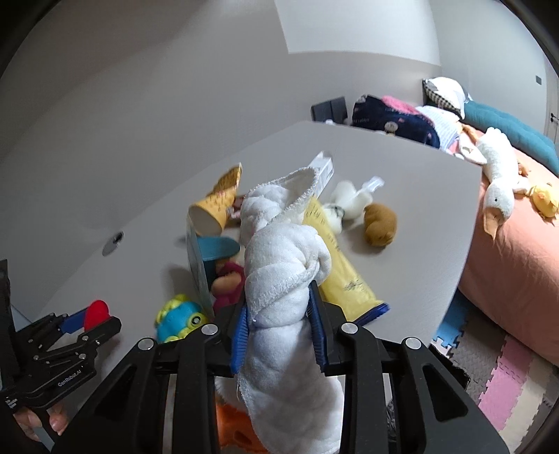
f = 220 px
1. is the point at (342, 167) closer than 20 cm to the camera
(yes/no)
No.
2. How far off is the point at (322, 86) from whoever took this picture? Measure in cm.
About 54.7 cm from the camera.
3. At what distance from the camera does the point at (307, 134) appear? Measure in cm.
47.5 cm, roughly.
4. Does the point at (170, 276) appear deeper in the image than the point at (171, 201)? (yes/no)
No.
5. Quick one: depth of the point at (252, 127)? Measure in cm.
Its depth is about 48.0 cm.
